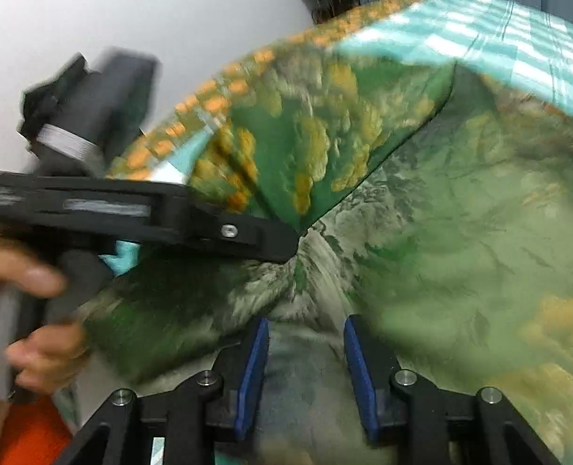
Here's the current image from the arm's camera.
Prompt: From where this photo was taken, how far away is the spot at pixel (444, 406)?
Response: I'd estimate 0.06 m.

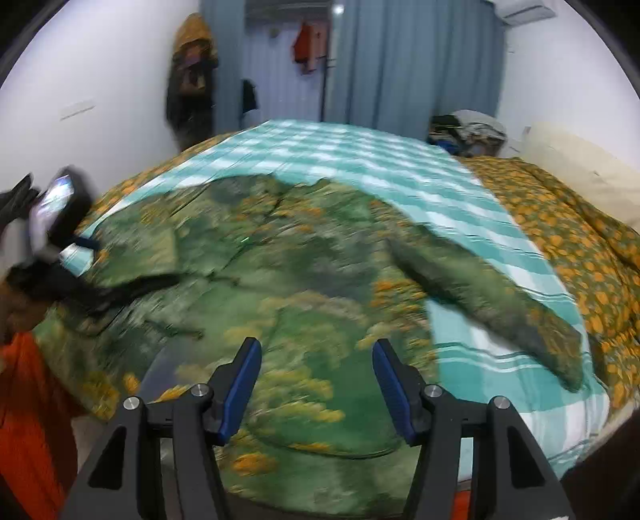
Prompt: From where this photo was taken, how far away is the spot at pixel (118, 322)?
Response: I'd estimate 0.22 m.

